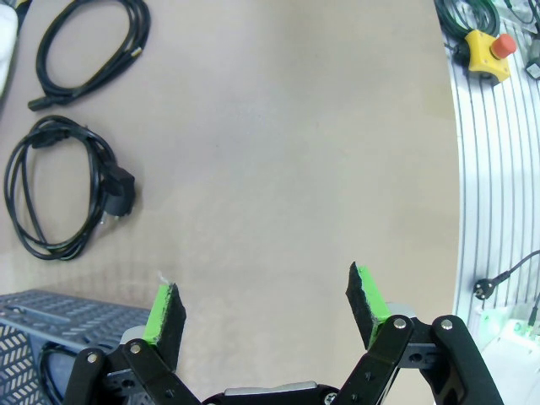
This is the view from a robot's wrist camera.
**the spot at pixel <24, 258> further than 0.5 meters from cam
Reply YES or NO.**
NO

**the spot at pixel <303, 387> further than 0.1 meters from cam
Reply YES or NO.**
NO

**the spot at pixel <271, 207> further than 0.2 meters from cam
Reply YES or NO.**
YES

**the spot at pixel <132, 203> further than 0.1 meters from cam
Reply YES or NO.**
YES

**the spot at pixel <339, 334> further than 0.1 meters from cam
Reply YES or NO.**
YES

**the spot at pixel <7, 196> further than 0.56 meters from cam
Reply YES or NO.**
NO

